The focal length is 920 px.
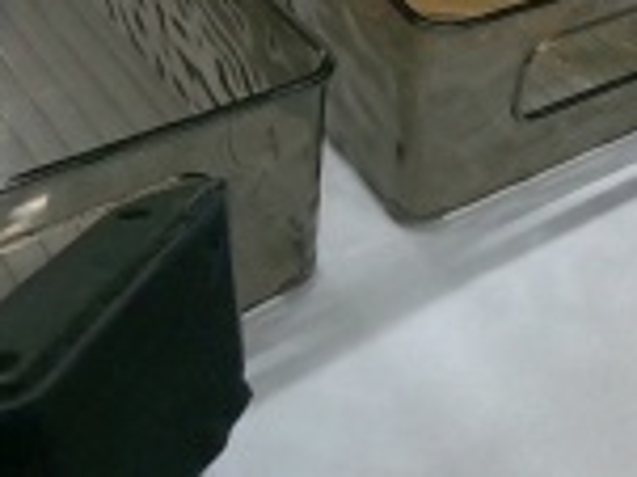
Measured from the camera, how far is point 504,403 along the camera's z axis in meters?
0.24

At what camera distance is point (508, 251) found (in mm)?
279

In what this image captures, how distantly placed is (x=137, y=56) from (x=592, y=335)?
0.18 m

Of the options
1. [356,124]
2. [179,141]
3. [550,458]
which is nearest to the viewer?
[179,141]

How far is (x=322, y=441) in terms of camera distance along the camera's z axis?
0.24m

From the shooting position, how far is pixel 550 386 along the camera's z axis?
245 mm

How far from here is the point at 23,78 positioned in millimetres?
325

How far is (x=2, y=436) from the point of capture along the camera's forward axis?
6.9 centimetres

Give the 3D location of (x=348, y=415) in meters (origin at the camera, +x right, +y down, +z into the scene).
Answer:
(0.009, 0.045, 0.242)

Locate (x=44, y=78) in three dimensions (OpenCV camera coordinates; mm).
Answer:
(-87, -53, 325)

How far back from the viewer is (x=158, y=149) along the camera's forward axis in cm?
20.2

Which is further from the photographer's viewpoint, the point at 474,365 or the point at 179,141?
the point at 474,365

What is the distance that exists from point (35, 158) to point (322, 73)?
120 mm

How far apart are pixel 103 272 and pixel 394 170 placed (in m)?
0.20

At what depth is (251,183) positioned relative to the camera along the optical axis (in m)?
0.23

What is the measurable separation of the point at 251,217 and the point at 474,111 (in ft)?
0.23

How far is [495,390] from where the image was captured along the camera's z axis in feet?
0.81

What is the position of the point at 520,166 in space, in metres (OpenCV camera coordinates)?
(0.065, -0.023, 0.289)

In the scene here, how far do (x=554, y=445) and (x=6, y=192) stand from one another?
0.14m

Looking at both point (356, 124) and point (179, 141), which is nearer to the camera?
point (179, 141)

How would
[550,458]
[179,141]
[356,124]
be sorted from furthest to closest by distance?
[356,124] > [550,458] > [179,141]

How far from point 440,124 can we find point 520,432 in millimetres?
86
